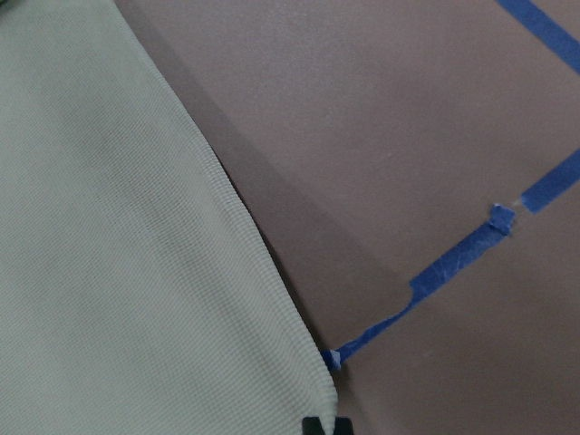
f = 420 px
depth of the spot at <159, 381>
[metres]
0.203 metres
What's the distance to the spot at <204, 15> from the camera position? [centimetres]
23.8 centimetres
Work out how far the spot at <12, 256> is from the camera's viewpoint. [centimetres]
24.9 centimetres
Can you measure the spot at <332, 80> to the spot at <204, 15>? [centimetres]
8.7 centimetres
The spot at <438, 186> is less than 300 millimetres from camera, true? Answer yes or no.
yes
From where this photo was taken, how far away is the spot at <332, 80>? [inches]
8.4 inches
